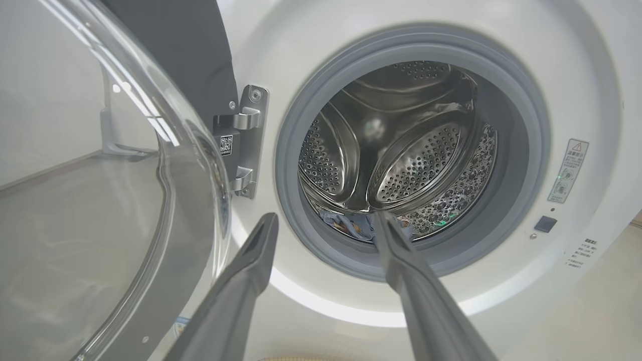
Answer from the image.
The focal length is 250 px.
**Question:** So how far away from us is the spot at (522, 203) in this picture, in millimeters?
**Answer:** approx. 263 mm

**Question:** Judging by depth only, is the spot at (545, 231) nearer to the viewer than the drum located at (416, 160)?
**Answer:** yes

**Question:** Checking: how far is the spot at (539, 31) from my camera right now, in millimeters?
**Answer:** approx. 198 mm

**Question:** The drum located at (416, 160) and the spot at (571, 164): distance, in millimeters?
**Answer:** approx. 279 mm

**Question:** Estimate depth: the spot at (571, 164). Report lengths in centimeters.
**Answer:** approx. 24.1 cm

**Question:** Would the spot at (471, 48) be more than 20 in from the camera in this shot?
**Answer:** no

